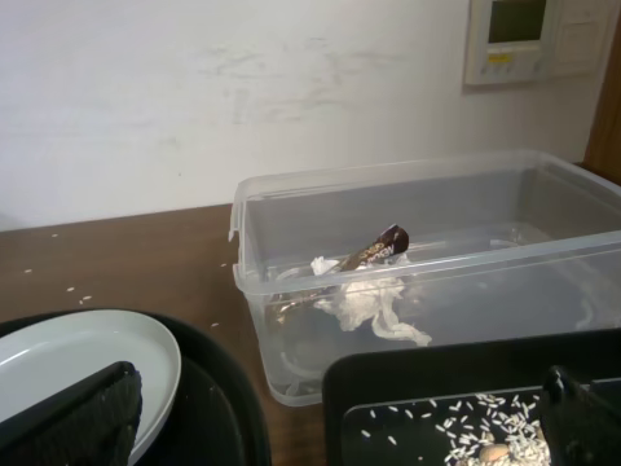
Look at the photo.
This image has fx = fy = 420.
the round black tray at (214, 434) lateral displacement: Left 8.4 cm.
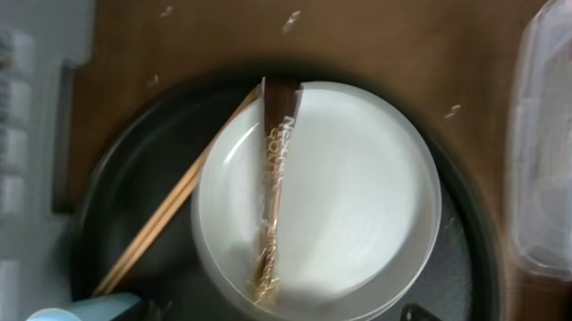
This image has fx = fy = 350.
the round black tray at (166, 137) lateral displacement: Left 10.4 cm.
